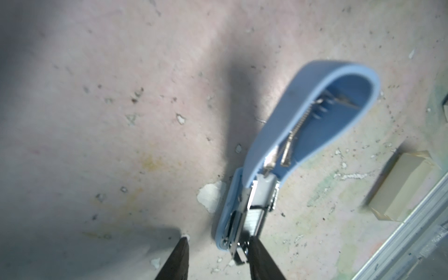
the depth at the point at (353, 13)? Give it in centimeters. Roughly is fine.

roughly 8 cm

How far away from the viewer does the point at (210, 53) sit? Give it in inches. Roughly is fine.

roughly 3 in

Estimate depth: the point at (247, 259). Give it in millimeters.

roughly 97 mm

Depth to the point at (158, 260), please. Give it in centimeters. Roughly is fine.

roughly 10 cm

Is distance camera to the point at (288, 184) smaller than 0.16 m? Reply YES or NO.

YES

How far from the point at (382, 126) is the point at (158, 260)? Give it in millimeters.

roughly 187 mm

